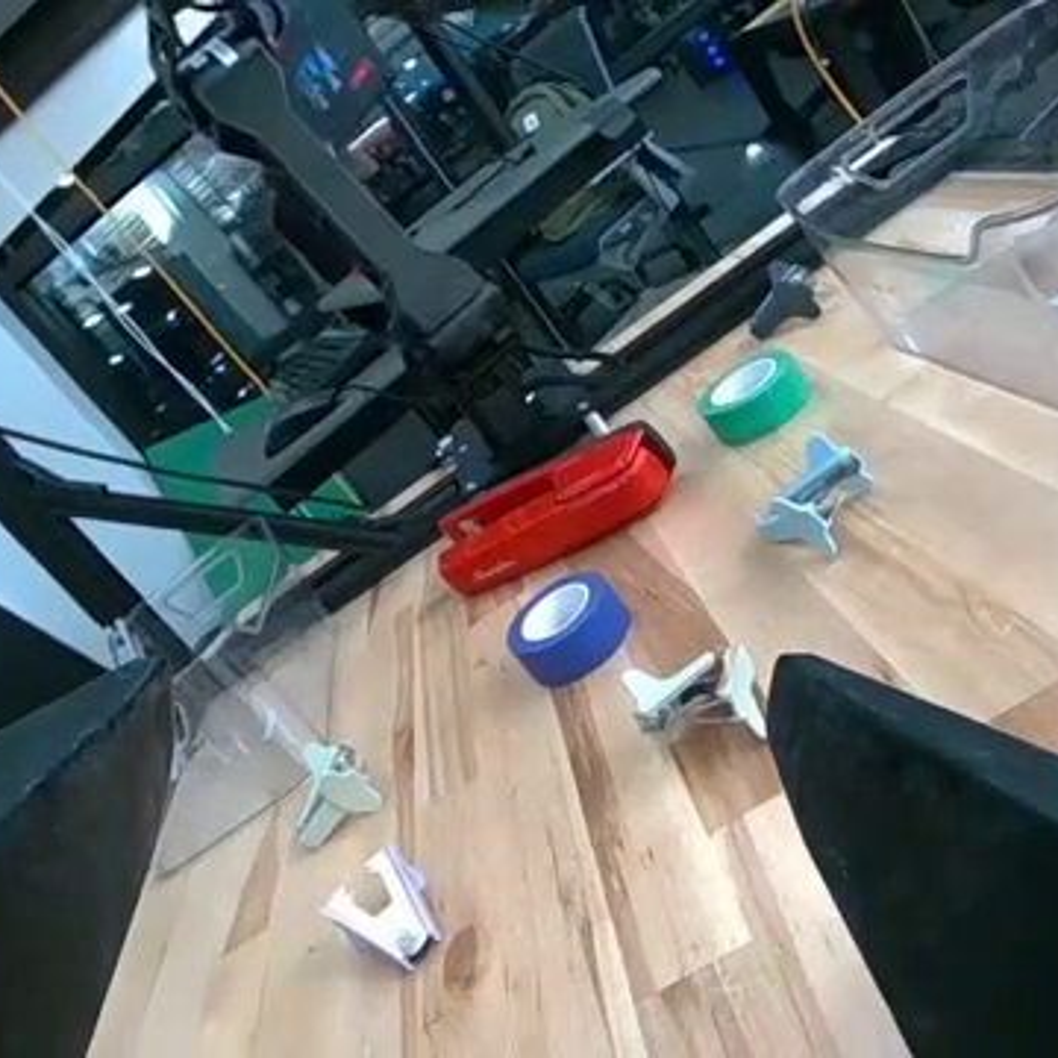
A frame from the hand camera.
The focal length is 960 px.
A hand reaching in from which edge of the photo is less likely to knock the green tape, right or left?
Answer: left
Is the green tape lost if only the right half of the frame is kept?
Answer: no
